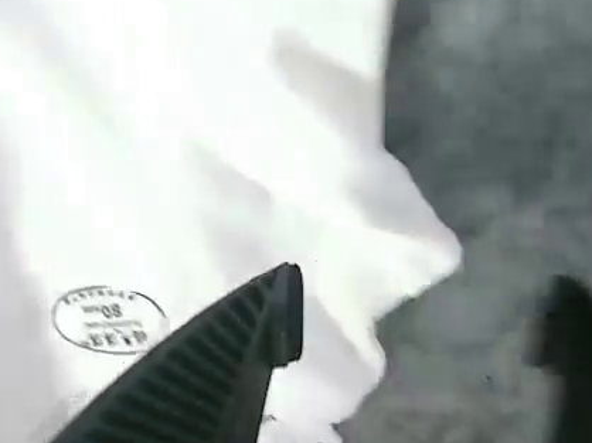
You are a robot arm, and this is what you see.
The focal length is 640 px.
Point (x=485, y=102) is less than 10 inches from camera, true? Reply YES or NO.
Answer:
YES
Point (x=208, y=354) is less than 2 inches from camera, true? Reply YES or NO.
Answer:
NO
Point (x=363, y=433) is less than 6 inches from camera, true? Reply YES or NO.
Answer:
NO
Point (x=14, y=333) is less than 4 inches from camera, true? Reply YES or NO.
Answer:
NO
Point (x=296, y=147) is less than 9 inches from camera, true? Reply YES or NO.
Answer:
YES
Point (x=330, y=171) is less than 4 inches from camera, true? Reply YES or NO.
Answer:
NO
